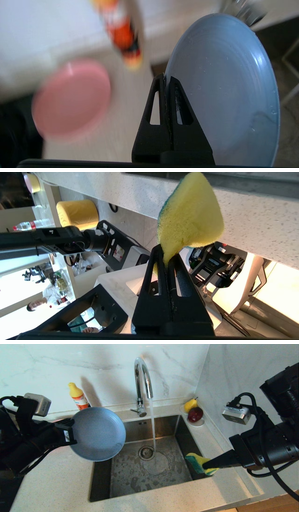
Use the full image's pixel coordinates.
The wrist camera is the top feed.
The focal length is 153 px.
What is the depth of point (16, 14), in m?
0.357
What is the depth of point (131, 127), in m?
0.335
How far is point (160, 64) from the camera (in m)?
0.408
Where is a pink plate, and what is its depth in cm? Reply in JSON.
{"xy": [70, 98], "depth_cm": 40.8}
